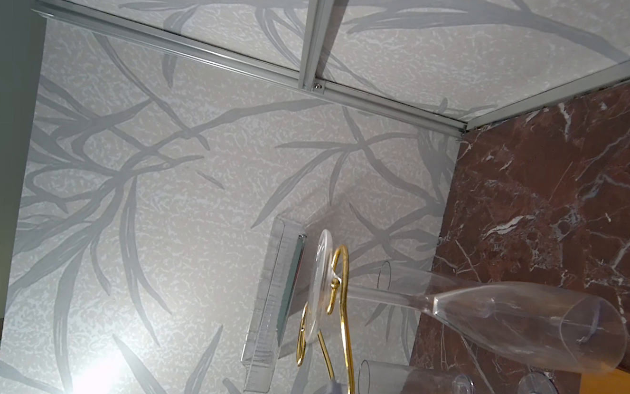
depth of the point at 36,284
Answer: 74.4 cm
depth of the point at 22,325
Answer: 74.3 cm
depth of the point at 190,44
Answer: 73.8 cm
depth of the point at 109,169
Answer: 75.4 cm
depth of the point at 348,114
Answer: 79.6 cm
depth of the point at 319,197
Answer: 79.6 cm
